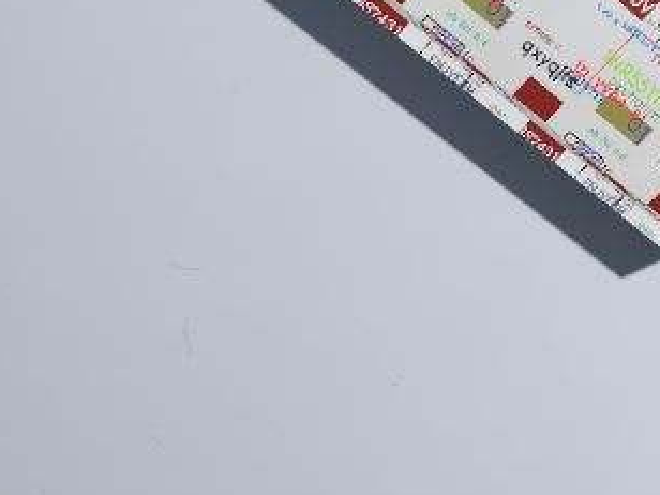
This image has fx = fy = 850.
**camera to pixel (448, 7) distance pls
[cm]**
25.9 cm

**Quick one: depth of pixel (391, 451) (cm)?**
33.9 cm

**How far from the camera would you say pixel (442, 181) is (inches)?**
11.4 in

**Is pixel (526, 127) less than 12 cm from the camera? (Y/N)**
N

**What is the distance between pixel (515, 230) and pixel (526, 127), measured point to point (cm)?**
5.5 cm

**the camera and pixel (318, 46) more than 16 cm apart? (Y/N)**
Y

